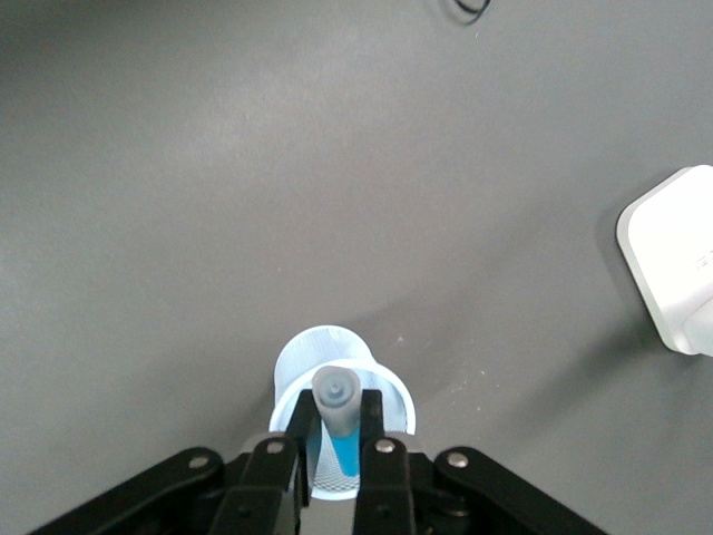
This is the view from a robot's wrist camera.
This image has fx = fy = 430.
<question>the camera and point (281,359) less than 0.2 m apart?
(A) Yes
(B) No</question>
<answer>B</answer>
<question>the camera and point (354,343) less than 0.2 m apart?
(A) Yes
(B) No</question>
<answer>B</answer>
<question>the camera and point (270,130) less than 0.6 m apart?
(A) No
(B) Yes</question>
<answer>B</answer>
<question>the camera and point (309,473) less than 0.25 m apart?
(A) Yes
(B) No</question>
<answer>A</answer>
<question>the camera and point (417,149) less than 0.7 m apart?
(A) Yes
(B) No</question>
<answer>A</answer>
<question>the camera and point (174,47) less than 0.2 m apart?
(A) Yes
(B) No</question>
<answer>B</answer>
